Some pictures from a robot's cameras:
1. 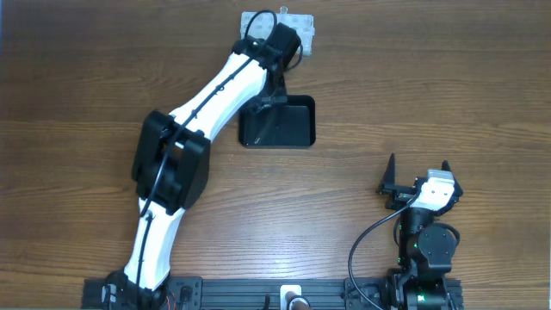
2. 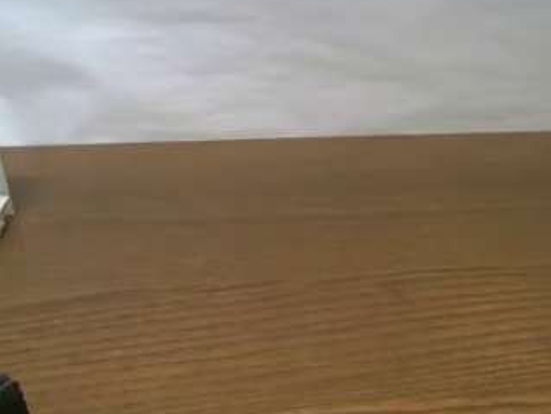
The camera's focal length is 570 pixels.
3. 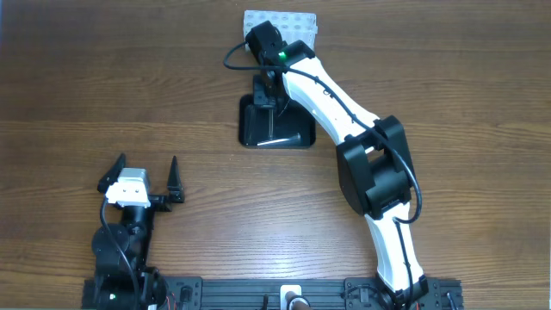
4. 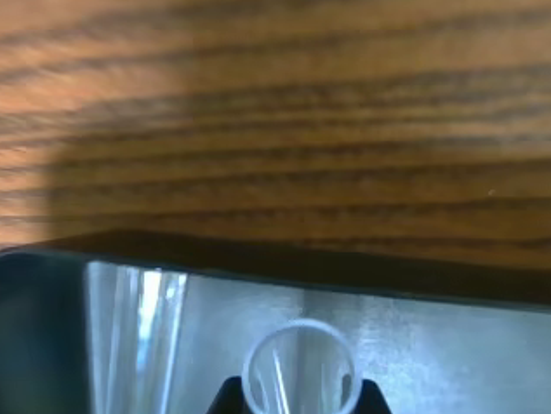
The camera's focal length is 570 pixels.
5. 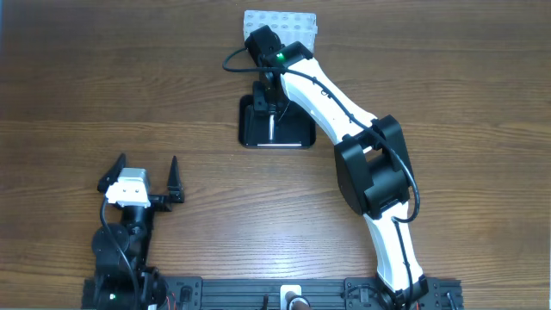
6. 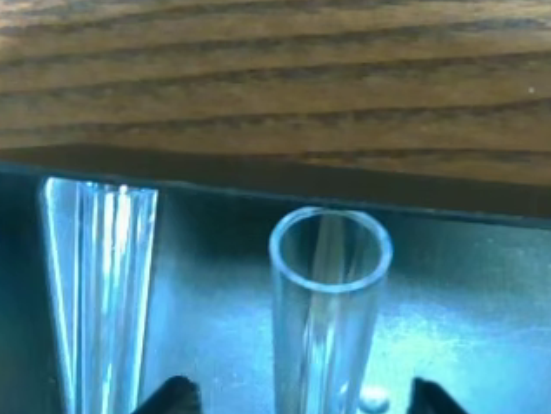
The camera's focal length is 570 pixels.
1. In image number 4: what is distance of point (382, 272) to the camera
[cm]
approx. 14.3cm
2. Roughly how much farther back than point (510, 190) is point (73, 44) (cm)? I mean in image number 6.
approx. 2.1cm
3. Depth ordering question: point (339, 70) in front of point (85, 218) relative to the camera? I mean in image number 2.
nope
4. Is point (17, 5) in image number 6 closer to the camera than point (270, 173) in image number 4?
yep
